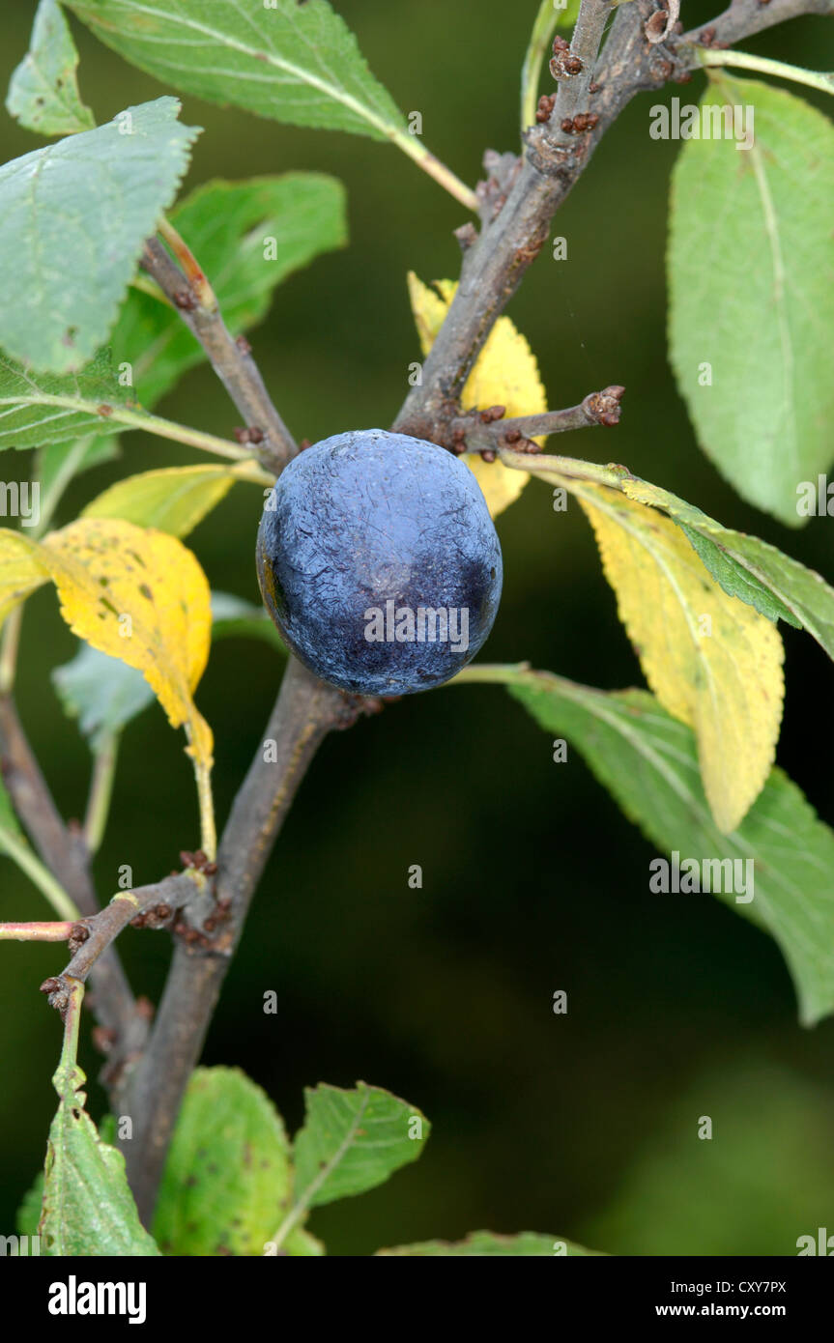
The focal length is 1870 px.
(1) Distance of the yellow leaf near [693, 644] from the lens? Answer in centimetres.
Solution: Its depth is about 10.0 cm.
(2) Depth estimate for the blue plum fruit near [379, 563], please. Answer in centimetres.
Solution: Roughly 8.5 cm from the viewpoint.
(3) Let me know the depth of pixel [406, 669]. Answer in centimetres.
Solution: I'd say 8.8 cm.
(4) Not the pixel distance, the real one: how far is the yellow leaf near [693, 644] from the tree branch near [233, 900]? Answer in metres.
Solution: The distance is about 0.028 m.
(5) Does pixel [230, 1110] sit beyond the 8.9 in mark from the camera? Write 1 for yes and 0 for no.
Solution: 0
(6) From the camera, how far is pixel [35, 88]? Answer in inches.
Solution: That's 3.7 in.
